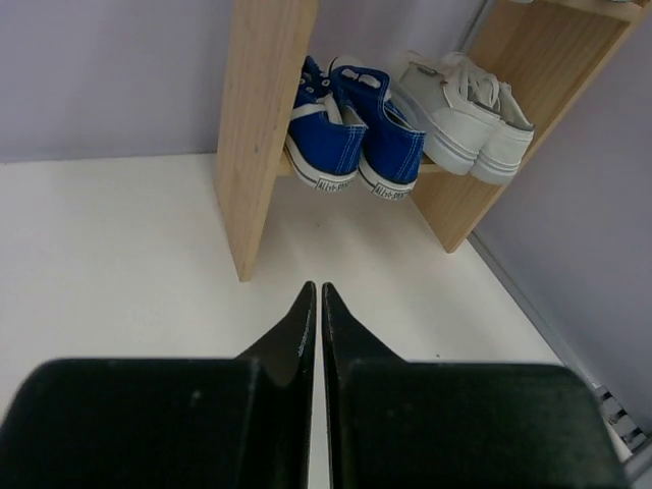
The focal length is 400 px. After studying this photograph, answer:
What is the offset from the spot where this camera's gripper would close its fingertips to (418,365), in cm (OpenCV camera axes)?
(1.1, -0.8, -11.4)

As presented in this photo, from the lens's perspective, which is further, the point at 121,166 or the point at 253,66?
the point at 121,166

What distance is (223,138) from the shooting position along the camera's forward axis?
57.2cm

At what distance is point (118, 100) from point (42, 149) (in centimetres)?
14.3

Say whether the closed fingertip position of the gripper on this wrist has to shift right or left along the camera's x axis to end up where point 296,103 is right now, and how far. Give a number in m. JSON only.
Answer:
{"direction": "left", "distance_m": 0.029}

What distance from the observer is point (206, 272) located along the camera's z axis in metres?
0.56

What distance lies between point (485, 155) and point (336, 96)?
0.662 feet

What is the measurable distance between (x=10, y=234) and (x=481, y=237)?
31.51 inches

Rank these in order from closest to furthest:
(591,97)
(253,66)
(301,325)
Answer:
1. (301,325)
2. (253,66)
3. (591,97)

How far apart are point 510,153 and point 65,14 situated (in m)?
0.58

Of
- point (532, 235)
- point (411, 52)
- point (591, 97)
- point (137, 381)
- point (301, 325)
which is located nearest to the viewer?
point (137, 381)

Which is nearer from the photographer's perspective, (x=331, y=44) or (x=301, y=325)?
(x=301, y=325)

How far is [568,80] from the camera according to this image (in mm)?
502

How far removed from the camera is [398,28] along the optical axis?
725 mm

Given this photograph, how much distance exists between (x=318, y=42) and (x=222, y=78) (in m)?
0.17

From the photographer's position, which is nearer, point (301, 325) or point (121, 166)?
point (301, 325)

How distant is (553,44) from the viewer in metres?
0.51

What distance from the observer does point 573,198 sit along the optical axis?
0.68 meters

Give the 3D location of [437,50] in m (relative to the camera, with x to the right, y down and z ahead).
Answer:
(0.224, -0.398, 0.804)

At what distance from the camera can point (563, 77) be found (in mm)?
507

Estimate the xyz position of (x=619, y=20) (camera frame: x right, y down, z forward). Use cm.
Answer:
(32.7, -25.2, 44.2)

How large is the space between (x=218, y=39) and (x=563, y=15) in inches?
18.61

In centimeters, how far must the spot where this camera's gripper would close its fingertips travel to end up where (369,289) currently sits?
48.5

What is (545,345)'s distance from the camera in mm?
659

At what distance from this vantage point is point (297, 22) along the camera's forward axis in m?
0.31

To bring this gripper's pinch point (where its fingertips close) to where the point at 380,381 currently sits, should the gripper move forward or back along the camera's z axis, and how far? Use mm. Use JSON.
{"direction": "back", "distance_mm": 111}

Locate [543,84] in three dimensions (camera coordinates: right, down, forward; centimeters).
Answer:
(29.2, -21.9, 53.3)
